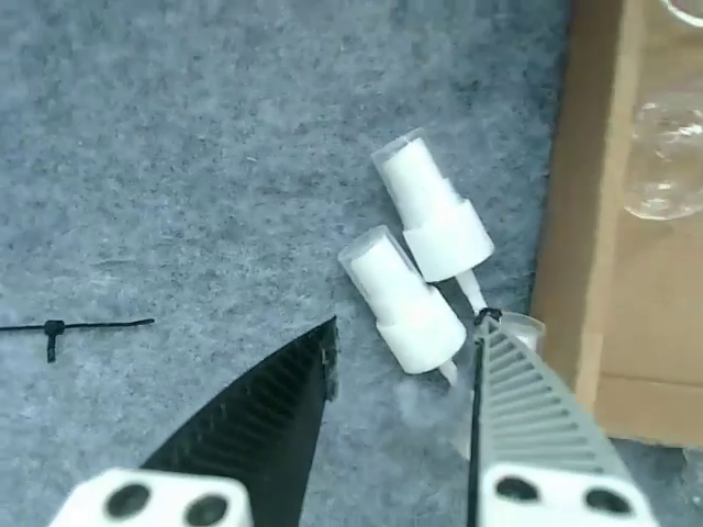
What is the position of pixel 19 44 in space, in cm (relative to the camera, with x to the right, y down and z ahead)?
(-10.4, -6.9, 15.5)

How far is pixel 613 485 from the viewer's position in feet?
0.240

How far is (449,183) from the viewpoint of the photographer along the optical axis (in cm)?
14.3

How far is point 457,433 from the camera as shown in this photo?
0.549ft

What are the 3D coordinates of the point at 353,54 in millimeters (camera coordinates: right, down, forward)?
(1, -63, 150)

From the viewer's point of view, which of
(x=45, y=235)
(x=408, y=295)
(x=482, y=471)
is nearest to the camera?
(x=482, y=471)

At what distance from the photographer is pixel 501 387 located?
0.102m

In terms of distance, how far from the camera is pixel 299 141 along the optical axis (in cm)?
15.5

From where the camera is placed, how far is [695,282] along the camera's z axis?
0.154 meters

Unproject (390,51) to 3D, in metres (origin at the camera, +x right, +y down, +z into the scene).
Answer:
(0.012, -0.064, 0.150)

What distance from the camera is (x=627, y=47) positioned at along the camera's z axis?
10.9cm

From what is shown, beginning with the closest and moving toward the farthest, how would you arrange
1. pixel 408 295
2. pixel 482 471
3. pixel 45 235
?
pixel 482 471
pixel 408 295
pixel 45 235

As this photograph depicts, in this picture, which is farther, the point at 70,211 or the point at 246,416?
the point at 70,211

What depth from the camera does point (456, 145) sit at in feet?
0.502

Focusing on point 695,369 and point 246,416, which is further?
point 695,369

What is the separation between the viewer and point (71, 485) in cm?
17.8

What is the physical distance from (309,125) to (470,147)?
0.165 ft

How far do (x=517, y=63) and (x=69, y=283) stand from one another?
0.522 ft

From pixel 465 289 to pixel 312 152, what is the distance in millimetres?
63

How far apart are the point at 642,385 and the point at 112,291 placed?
173 mm

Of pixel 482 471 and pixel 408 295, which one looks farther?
pixel 408 295

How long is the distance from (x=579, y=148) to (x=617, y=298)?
53 mm

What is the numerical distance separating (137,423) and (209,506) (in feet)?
0.373
